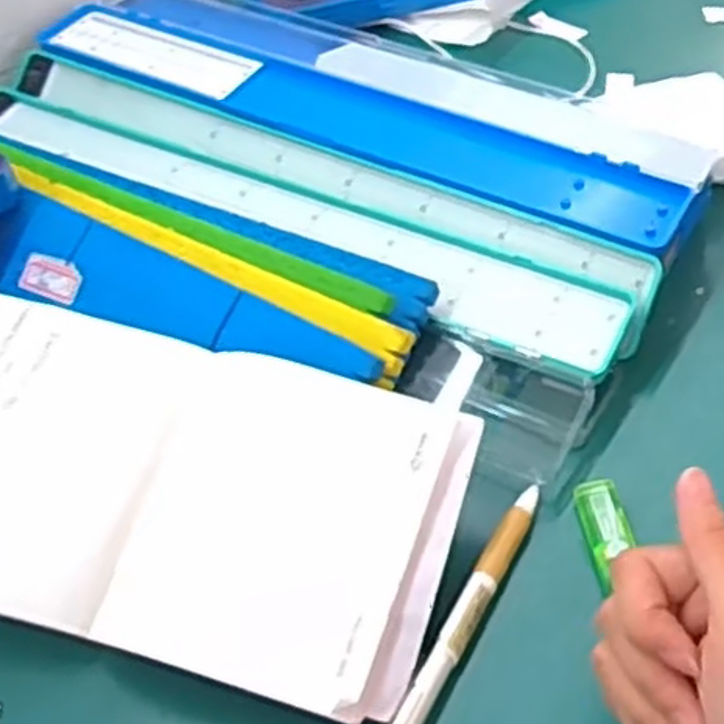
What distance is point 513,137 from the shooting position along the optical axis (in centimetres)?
56.0

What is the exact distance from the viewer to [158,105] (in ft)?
2.069

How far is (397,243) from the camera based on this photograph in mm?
534

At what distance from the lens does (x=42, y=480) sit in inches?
17.16

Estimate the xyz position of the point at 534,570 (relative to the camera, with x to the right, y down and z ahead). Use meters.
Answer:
(0.074, 0.086, 0.418)

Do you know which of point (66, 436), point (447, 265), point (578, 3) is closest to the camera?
point (66, 436)

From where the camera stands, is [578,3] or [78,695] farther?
[578,3]

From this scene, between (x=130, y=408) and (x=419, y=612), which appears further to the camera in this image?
(x=130, y=408)

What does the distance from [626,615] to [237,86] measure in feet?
1.408

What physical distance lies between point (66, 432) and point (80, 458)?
14 mm

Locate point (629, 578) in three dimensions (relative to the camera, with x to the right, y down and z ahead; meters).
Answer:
(0.090, 0.072, 0.328)

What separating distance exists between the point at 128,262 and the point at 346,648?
22.2cm

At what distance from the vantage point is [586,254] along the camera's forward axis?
50.5cm

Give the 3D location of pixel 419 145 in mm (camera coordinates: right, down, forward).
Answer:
(35, -129, 572)

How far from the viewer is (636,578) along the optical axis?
327mm

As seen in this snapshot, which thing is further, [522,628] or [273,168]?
[273,168]

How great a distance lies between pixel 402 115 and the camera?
589 mm

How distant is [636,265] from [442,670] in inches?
8.84

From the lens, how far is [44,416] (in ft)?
1.469

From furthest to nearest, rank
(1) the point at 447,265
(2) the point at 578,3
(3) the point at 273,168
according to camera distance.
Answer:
(2) the point at 578,3 > (3) the point at 273,168 > (1) the point at 447,265

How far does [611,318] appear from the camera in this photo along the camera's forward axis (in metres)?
0.483

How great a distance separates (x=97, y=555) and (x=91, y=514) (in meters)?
0.017

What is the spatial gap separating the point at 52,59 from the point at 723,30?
0.497m
